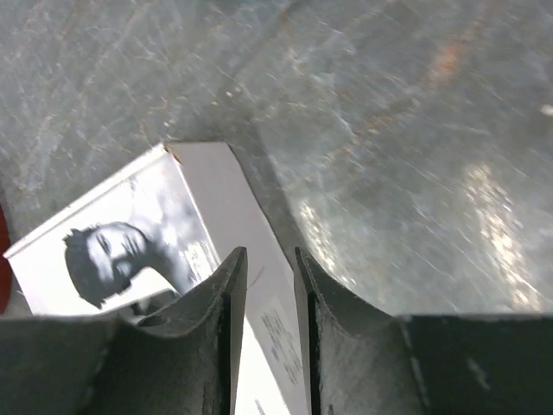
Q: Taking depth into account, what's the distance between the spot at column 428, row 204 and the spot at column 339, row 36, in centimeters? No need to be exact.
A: 11 cm
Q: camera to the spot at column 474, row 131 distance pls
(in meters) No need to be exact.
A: 0.18 m
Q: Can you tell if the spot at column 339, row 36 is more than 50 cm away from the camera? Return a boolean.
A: False
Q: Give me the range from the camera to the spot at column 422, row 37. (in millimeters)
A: 182 mm
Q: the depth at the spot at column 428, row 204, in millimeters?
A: 196 mm
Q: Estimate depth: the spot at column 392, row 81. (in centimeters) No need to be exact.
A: 19 cm
